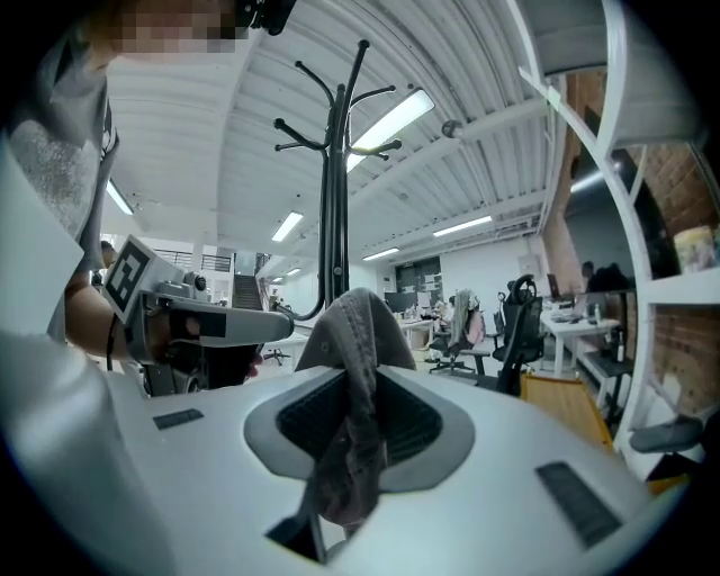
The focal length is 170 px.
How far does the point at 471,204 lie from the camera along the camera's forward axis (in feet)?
8.86

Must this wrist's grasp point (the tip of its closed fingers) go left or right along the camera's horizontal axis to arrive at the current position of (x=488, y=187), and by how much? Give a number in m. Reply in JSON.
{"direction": "right", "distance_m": 2.116}

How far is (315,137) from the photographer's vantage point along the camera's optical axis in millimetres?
1523

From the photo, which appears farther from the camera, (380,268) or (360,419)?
(380,268)

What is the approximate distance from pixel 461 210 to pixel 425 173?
1416 mm

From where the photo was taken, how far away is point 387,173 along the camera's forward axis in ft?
6.79

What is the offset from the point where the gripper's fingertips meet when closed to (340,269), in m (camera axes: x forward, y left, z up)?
(0.145, 0.024, 0.075)

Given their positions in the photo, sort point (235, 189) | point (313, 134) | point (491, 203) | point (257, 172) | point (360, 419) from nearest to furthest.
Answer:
point (360, 419)
point (313, 134)
point (257, 172)
point (235, 189)
point (491, 203)

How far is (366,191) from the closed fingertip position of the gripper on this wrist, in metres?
2.72

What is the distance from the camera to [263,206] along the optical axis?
2.67 m

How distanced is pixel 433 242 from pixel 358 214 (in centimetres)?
206.6

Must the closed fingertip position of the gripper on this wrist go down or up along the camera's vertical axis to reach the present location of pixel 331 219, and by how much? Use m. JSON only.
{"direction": "up", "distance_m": 0.160}

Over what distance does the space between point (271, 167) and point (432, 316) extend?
354.5 cm

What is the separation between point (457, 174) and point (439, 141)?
76.6 centimetres

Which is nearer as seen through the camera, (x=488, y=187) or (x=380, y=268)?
(x=488, y=187)

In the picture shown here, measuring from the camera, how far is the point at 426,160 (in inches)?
66.21

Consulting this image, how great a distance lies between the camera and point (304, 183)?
2.26 m

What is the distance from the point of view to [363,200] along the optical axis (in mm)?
2550

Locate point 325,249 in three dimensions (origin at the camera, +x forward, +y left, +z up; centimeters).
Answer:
(27.1, 5.8, 5.7)

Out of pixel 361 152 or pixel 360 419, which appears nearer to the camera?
pixel 360 419

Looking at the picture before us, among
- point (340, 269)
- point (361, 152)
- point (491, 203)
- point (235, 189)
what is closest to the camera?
point (340, 269)

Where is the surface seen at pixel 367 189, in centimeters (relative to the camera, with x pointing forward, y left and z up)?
(237.3, -9.5, 143.2)

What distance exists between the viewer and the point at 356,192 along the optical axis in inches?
100.24

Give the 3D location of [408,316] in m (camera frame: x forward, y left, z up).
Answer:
(2.956, -0.859, -0.580)

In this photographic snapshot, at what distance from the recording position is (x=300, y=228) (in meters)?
3.67

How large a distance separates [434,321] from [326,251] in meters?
3.16

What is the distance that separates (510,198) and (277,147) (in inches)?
149.41
